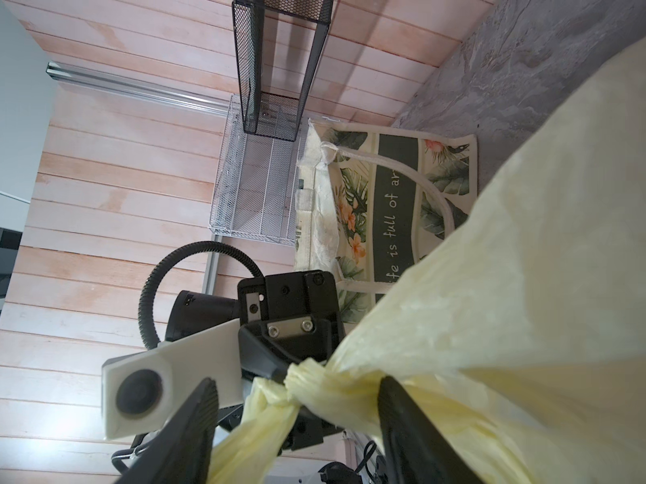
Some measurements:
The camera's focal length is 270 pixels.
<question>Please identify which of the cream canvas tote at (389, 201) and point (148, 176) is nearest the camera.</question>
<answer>the cream canvas tote at (389, 201)</answer>
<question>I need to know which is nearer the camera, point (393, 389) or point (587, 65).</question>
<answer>point (393, 389)</answer>
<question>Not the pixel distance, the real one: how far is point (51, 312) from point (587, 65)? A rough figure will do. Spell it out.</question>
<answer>one hundred eight centimetres</answer>
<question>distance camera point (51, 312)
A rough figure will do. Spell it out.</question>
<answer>sixty-four centimetres</answer>
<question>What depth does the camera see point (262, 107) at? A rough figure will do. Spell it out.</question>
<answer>sixty-eight centimetres</answer>
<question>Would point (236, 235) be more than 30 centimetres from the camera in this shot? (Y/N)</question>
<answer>Y</answer>
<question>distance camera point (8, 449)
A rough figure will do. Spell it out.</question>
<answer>fifty-eight centimetres</answer>
